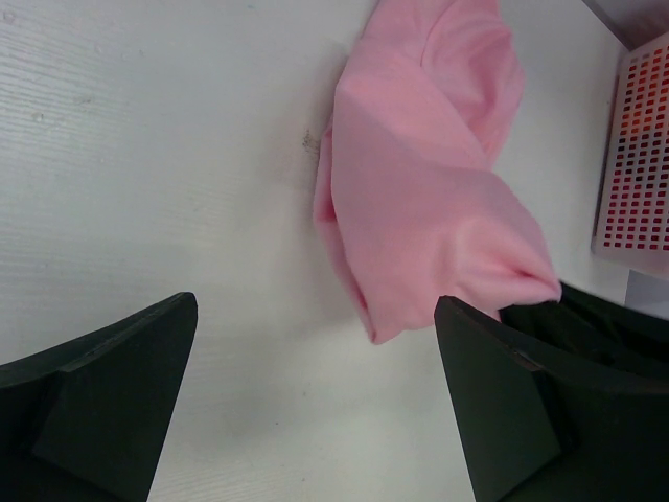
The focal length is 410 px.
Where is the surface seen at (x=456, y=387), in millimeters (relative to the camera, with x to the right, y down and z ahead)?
(39, 40, 125)

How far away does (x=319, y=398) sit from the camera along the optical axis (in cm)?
30.4

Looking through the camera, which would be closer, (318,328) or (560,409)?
(560,409)

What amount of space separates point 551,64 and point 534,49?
0.037 m

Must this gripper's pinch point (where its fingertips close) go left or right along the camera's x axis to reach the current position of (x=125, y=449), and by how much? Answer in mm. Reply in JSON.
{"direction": "left", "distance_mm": 45}

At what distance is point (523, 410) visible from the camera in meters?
0.082

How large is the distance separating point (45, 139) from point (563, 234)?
1.725ft

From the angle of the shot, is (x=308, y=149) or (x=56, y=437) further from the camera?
(x=308, y=149)

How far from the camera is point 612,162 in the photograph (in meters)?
0.530

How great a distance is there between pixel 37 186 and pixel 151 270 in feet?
0.218

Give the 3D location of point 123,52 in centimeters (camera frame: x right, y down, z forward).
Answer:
(-10.6, -10.5, 20.7)

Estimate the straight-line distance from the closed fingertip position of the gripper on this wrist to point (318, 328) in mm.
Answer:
151

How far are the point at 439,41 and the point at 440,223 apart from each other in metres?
0.196

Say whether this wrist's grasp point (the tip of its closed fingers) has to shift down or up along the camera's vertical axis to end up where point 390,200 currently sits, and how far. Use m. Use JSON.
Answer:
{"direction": "up", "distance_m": 0.047}

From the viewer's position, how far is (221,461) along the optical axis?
10.33 inches

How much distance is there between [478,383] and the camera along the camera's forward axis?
106mm

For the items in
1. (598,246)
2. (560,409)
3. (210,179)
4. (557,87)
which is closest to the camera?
(560,409)

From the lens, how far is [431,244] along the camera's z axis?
19.2 cm

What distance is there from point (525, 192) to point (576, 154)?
12.2 centimetres

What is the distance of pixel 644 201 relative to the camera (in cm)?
48.7

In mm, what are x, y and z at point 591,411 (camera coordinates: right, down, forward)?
(39, 23, 61)

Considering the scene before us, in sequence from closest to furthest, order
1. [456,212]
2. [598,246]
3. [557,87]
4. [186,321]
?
[186,321] → [456,212] → [557,87] → [598,246]

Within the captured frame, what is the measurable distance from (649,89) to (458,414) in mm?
572

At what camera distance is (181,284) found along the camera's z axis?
236 mm

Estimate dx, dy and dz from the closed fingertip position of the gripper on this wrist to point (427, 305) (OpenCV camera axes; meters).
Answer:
(0.053, 0.007, 0.052)

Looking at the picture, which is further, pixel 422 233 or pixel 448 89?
pixel 448 89

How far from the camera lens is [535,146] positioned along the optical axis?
0.442 meters
